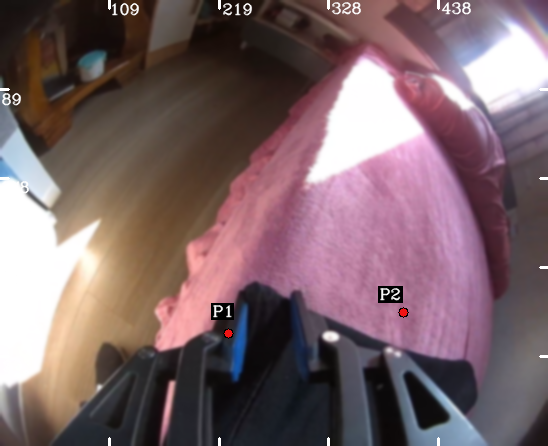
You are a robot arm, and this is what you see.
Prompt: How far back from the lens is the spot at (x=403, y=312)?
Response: roughly 16.1 cm

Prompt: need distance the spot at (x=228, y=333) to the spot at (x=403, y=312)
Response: roughly 16.5 cm

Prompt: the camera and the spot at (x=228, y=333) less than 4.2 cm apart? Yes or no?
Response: no

